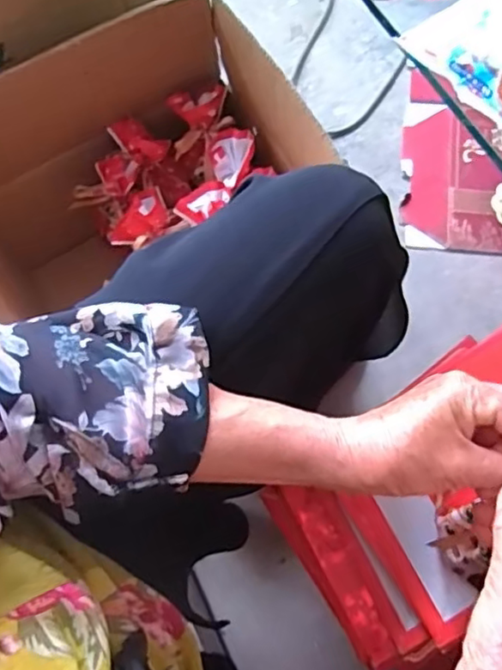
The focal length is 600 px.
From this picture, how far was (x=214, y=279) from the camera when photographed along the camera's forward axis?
1.150 ft

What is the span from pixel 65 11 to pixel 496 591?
2.336 ft

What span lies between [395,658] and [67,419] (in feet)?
1.239

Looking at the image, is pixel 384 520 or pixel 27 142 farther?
pixel 27 142

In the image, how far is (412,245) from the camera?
0.868 meters

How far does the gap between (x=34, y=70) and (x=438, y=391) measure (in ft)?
1.803

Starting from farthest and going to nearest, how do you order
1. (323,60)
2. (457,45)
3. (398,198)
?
(323,60) → (398,198) → (457,45)

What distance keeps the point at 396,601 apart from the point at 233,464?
0.288m

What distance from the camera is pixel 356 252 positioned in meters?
0.352

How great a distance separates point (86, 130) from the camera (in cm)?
74.6

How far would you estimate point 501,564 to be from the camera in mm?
304

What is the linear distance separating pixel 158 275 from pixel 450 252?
1.987 ft

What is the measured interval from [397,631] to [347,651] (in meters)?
0.218

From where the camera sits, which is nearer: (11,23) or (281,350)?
(281,350)

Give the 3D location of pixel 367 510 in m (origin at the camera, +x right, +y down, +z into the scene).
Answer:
(0.110, 0.163, 0.554)

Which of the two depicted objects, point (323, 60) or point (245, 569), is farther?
point (323, 60)

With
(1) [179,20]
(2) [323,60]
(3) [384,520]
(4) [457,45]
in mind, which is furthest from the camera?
(2) [323,60]

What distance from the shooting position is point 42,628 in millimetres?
307

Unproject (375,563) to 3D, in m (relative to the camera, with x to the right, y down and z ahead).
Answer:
(0.114, 0.206, 0.539)

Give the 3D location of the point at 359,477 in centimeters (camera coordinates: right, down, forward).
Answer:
(6.0, 7.7, 32.3)

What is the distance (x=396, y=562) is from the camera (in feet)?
1.741

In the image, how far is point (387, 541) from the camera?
540mm

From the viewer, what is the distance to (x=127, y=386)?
308 mm
